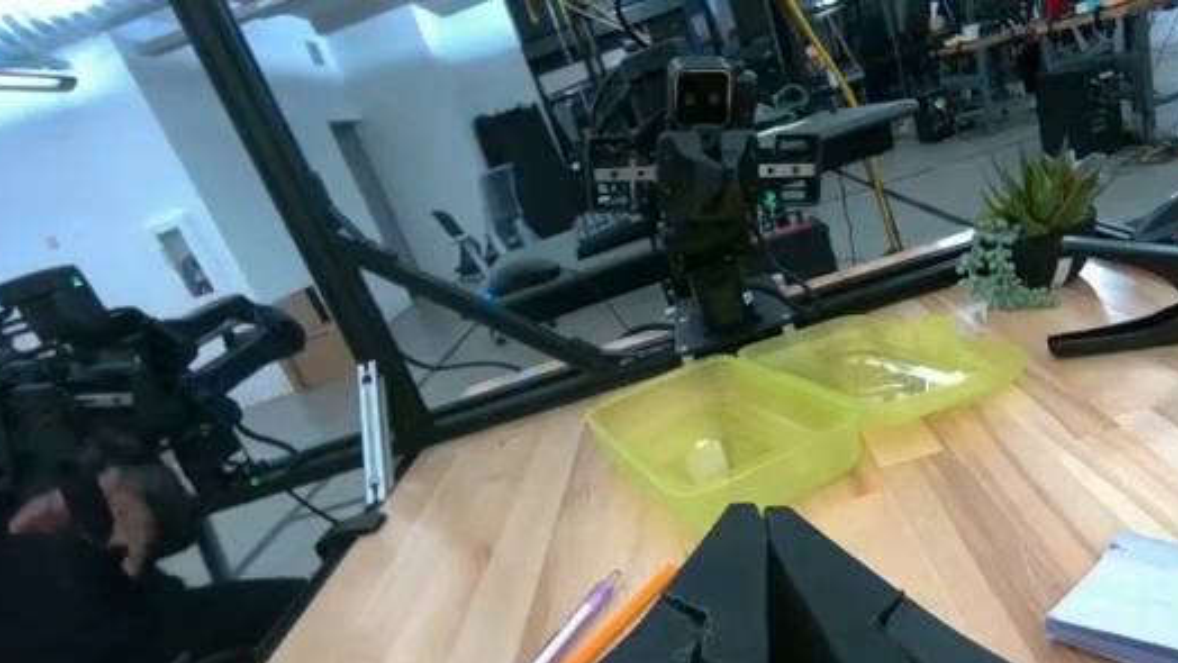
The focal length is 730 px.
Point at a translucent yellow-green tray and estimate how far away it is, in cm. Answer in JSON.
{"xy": [727, 434], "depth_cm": 57.8}
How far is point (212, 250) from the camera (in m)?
4.324
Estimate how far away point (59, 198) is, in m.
4.034
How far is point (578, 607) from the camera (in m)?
0.419
